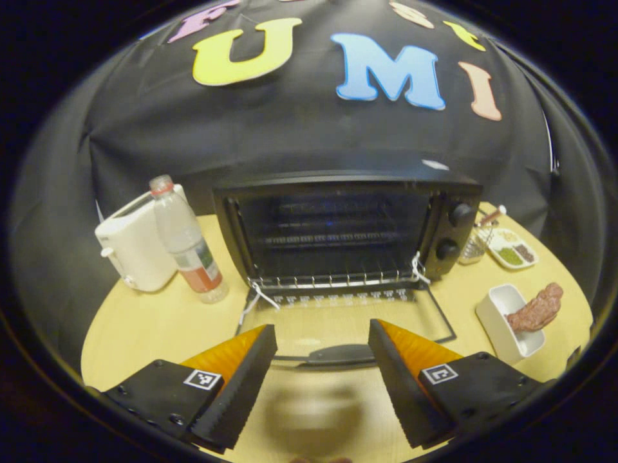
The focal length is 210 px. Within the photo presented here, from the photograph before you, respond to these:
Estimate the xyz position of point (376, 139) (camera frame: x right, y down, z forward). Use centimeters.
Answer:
(18.3, -28.9, 49.5)

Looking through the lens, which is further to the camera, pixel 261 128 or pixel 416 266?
pixel 261 128

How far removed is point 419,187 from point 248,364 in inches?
9.60

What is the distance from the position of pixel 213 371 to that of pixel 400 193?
0.798 ft

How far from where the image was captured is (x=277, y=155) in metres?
0.52

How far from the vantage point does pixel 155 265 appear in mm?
327

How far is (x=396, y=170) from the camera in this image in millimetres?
240

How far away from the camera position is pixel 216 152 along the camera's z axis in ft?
1.66

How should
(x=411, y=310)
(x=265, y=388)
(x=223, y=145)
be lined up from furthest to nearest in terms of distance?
(x=223, y=145), (x=411, y=310), (x=265, y=388)

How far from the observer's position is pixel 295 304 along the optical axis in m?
0.29

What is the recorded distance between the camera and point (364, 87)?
40.7 cm

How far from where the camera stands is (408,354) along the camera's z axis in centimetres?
8.3

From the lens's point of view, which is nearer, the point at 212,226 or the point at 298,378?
the point at 298,378

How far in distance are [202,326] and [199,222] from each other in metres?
0.43

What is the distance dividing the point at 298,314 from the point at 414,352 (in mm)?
212

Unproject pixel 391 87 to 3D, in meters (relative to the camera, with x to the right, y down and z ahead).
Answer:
(0.220, -0.453, 0.397)

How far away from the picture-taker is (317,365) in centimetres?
19.4

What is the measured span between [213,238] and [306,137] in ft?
1.28

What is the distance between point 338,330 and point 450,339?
0.16 meters

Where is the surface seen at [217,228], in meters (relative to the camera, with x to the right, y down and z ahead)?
(-0.257, -0.010, 0.541)

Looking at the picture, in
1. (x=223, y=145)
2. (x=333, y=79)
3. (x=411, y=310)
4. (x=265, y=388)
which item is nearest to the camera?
(x=265, y=388)

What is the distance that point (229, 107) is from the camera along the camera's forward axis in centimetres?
43.2

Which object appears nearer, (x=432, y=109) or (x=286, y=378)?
(x=286, y=378)
